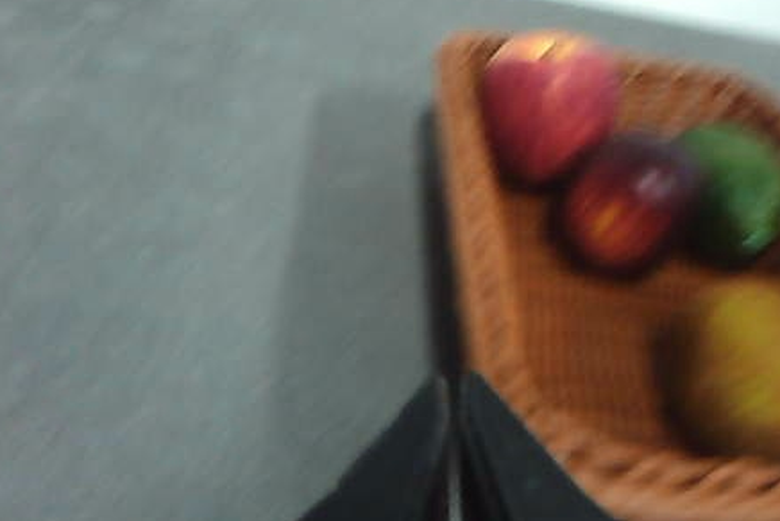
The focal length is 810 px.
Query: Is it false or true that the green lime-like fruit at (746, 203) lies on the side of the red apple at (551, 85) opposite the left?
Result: true
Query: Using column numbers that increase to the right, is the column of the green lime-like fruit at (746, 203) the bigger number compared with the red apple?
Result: yes
